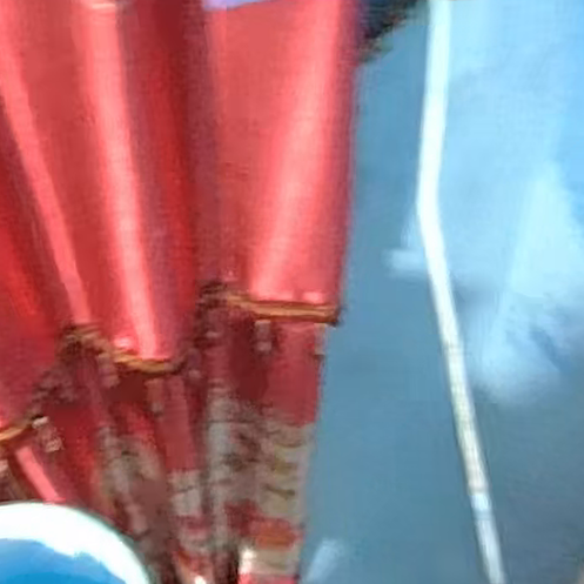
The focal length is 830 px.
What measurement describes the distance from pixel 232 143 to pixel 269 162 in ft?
0.133

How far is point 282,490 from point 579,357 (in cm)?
39.8

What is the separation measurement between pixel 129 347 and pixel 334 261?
19.6 centimetres

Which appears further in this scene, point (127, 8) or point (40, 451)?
point (40, 451)

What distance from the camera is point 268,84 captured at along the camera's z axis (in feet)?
1.999

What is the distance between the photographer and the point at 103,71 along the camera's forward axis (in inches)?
19.80

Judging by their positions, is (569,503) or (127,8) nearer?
(127,8)

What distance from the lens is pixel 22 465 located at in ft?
2.369

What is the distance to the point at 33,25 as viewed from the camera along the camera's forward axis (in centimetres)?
48.8

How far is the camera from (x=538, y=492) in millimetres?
1249

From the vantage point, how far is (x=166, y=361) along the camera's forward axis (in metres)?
0.720

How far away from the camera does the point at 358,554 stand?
2080 millimetres

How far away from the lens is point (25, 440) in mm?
707

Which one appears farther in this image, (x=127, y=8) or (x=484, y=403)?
(x=484, y=403)

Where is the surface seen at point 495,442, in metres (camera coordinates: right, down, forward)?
(0.296, 0.220, 1.268)

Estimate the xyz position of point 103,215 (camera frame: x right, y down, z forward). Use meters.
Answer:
(-0.141, -0.057, 0.603)

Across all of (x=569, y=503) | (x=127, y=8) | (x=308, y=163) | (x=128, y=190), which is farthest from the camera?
(x=569, y=503)

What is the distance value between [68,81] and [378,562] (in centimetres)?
180.0

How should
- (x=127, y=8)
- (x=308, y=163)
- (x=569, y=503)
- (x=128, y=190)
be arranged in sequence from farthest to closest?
1. (x=569, y=503)
2. (x=308, y=163)
3. (x=128, y=190)
4. (x=127, y=8)

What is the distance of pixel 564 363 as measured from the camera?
106.5 centimetres

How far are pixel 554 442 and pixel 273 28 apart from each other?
31.78 inches

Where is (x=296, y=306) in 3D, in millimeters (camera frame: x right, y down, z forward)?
(2, 12, 754)

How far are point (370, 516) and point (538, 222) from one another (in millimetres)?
1208
